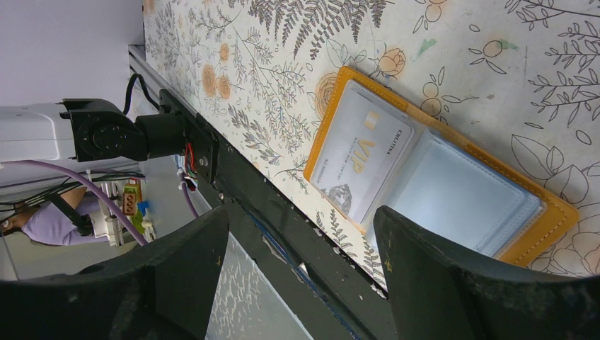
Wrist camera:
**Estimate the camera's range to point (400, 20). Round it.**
around 18 cm

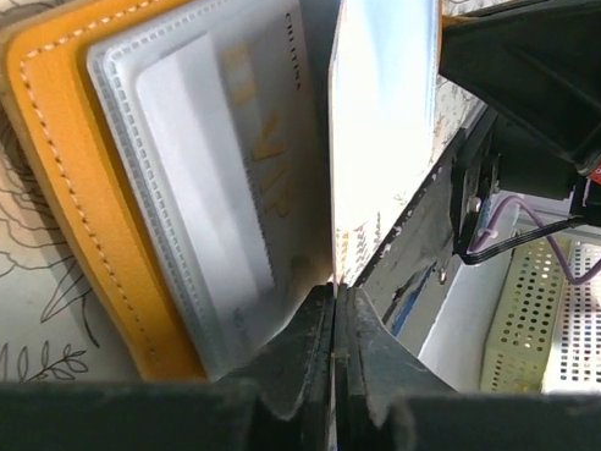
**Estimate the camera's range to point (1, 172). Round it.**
around 8 cm

